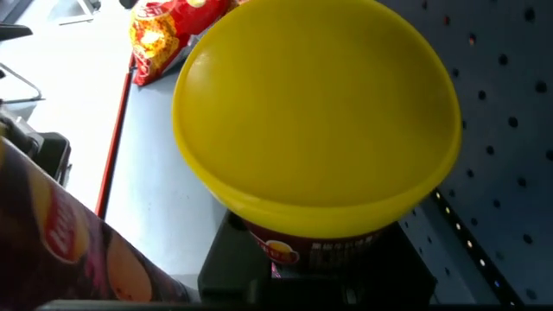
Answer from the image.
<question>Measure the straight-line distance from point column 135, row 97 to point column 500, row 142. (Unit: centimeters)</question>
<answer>43.9cm</answer>
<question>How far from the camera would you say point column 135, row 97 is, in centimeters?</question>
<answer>42.5cm</answer>
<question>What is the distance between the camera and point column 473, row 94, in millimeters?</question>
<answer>183mm</answer>
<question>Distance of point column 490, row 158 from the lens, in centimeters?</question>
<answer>18.1cm</answer>
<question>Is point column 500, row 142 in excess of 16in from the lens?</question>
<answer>no</answer>
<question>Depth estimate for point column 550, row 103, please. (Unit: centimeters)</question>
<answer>14.3cm</answer>
